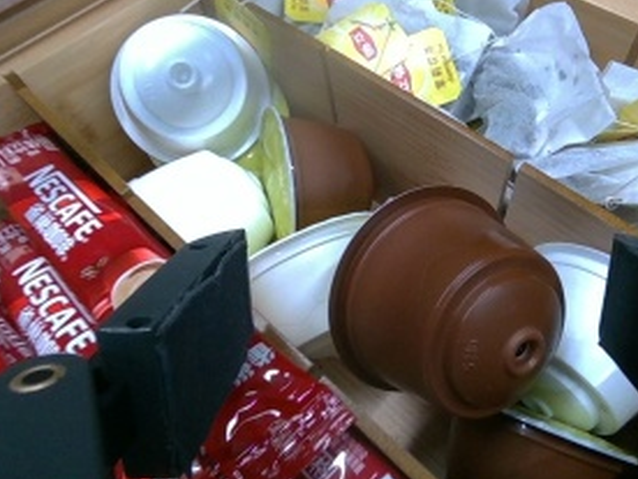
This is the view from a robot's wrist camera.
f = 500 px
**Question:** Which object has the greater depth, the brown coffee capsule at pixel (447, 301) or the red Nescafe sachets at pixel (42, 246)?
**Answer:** The red Nescafe sachets.

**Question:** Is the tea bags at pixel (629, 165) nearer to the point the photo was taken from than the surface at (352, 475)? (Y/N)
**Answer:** N.

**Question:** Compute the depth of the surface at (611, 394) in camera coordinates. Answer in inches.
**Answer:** 4 in.

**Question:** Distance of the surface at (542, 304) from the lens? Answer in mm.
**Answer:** 93 mm.

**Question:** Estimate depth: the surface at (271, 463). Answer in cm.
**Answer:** 9 cm.

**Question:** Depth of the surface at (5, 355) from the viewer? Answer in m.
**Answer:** 0.12 m.

